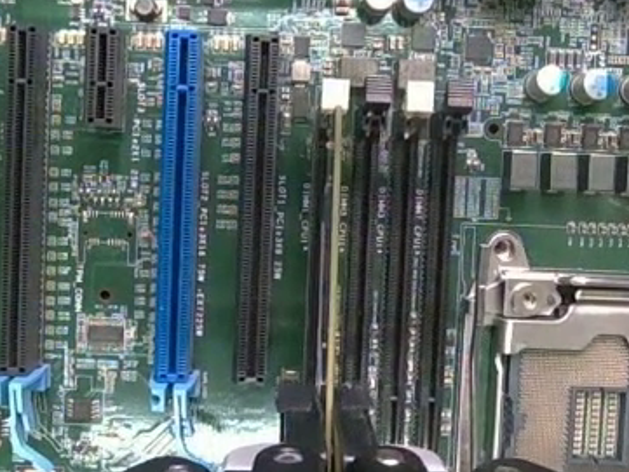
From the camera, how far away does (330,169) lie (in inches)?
7.10

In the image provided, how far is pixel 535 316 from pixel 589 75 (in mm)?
65

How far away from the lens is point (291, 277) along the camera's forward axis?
18.6 cm

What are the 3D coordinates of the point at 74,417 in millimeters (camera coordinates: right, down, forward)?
(-65, 49, 184)

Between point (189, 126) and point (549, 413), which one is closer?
point (189, 126)

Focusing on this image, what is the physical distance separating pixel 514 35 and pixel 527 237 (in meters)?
0.055

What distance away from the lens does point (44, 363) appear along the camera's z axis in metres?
0.184

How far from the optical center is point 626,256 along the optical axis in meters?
0.193

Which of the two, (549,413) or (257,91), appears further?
(549,413)

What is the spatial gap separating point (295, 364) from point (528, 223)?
0.243ft

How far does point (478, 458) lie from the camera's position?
0.193 m

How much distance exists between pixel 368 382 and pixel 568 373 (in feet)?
0.179

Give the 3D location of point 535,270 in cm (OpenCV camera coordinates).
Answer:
(5.9, 0.9, 18.8)

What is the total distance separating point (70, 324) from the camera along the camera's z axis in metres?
0.184

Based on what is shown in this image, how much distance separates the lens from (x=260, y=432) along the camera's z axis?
0.622 feet

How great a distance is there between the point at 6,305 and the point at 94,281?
0.077 ft

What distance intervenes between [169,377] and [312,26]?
0.099 m

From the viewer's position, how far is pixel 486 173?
0.188 meters

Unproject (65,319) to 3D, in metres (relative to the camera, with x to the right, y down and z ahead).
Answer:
(-0.067, 0.023, 0.183)

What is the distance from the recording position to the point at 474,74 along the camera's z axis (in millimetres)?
185
